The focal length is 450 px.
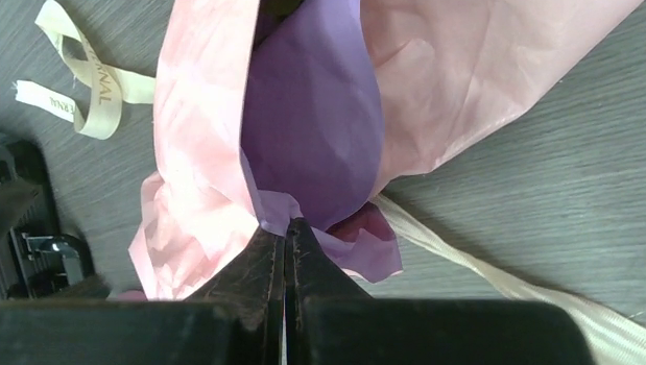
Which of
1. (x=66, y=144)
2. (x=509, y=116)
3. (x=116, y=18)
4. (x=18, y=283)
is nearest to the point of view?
(x=509, y=116)

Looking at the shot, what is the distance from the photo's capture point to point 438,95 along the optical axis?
0.191 meters

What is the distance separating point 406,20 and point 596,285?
0.141 m

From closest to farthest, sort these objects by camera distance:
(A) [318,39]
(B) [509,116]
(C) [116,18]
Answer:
(A) [318,39]
(B) [509,116]
(C) [116,18]

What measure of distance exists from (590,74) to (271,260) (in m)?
0.151

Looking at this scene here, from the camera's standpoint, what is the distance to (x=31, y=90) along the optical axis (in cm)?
44.8

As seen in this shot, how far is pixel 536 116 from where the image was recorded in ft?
0.636

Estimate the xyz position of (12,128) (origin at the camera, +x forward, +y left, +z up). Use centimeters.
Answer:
(51.1, 37.0, 6.4)

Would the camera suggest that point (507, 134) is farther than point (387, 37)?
Yes

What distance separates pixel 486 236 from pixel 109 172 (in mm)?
340

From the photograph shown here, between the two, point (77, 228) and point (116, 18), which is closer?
point (116, 18)

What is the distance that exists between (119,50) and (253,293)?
12.81 inches

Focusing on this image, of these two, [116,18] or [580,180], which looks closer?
[580,180]

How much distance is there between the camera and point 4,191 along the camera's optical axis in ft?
0.724

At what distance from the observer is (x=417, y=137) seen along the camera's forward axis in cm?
19.7

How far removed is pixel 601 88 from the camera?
0.585 ft

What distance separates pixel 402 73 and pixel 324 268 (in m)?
0.115

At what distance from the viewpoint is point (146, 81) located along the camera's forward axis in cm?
33.1

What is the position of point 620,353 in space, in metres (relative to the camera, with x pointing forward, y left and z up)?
(0.201, -0.126, -0.073)

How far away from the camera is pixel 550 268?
0.212 metres

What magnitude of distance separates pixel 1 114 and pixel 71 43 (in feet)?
0.744

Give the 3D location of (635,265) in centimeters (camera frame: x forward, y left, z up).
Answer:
(19.2, -12.8, -3.4)

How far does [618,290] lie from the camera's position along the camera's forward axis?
19.9 centimetres
